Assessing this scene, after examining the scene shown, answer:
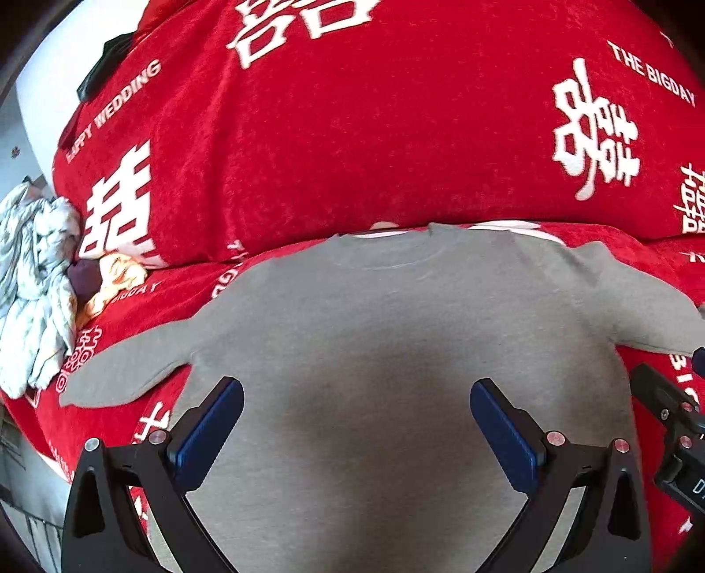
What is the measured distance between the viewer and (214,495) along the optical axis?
15.3 cm

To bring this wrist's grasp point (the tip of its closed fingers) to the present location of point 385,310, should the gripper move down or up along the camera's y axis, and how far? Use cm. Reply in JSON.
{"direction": "up", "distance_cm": 2.5}

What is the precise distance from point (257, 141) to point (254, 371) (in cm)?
29.5

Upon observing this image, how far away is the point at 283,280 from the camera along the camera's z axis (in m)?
0.333

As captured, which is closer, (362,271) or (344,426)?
(344,426)

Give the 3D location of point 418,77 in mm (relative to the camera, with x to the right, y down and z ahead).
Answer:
(74, -258, 230)

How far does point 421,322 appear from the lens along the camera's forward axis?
0.771ft

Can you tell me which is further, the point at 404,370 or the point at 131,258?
the point at 131,258

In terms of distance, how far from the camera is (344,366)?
0.722ft

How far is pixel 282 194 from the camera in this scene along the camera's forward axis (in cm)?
34.7

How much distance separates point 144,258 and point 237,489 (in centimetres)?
51.0

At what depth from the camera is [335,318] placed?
0.263 meters

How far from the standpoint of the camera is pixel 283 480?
0.158 meters

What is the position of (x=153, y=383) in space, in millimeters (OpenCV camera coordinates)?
(-246, 101, 254)

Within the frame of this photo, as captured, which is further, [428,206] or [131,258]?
[131,258]

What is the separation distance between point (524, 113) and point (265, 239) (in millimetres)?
418

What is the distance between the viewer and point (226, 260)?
1.529ft

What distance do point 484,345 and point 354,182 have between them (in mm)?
245

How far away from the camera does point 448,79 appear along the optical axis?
0.224 meters

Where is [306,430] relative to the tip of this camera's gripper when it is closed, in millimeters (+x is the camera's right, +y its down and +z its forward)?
(-36, 61, 53)

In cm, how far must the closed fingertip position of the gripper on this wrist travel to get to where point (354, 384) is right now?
7.9

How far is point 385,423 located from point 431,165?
28.1cm

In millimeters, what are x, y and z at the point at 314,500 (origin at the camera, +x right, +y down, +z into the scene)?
(-27, 134, 145)

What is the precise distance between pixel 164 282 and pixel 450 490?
0.567 meters

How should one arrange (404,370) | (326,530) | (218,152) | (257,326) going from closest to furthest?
(326,530) < (404,370) < (257,326) < (218,152)

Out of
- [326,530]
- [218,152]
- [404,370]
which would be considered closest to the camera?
[326,530]

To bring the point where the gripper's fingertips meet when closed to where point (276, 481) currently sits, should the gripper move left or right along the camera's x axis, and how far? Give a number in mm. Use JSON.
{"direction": "left", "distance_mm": 56}
